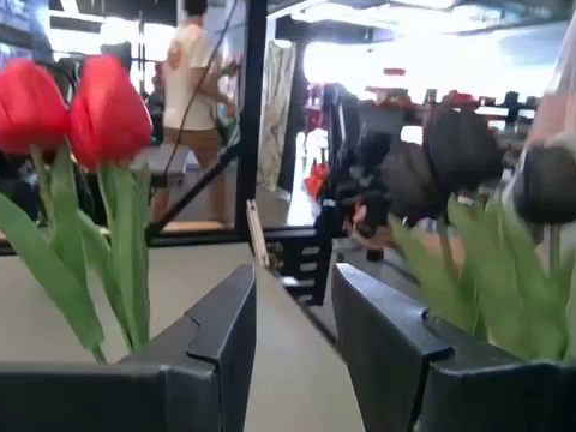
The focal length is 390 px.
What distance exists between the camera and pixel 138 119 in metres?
0.177

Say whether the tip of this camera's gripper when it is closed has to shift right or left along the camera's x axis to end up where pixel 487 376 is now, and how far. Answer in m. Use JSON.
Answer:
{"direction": "right", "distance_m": 0.022}

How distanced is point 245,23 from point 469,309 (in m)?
0.704

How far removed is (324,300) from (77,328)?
87.3 centimetres

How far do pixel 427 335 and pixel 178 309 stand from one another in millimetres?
576

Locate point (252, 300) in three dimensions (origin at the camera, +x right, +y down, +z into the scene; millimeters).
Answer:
(-8, 19, 87)

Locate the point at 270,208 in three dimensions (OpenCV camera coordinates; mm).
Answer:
(-189, -79, 4005)

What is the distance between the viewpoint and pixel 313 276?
0.991m

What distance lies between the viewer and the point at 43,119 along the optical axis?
18.3cm

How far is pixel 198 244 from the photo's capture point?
0.836 m

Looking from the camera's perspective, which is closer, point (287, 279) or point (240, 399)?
point (240, 399)

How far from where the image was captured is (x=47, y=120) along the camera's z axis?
0.185 meters

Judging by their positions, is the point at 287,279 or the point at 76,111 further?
the point at 287,279

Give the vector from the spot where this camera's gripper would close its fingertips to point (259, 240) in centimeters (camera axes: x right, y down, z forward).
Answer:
(-6.4, 3.3, 72.4)

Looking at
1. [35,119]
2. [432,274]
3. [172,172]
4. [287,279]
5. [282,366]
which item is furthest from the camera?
[172,172]

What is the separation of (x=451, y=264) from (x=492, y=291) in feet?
0.081

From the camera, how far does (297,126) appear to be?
14.671 feet

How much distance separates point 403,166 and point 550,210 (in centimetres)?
7.9

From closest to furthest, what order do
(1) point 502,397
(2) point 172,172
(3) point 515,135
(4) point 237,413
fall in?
(1) point 502,397 < (4) point 237,413 < (2) point 172,172 < (3) point 515,135

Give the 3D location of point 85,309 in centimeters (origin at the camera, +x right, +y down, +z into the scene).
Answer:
(-10.5, 4.8, 19.3)

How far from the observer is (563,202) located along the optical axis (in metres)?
0.215

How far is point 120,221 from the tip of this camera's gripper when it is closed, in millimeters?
105

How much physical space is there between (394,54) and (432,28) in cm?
70.8

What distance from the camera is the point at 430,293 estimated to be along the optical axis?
0.221 meters

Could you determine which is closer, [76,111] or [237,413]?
[237,413]

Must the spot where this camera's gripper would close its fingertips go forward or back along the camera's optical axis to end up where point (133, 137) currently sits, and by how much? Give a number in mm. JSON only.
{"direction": "forward", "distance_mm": 68}

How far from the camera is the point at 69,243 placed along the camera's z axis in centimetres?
19.2
